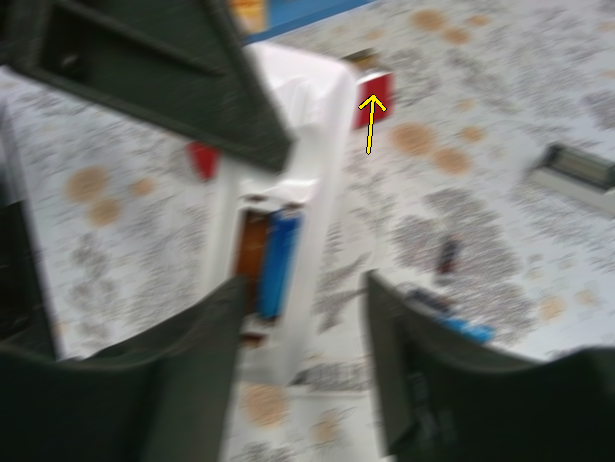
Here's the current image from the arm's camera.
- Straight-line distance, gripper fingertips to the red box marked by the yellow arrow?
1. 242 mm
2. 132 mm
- 1
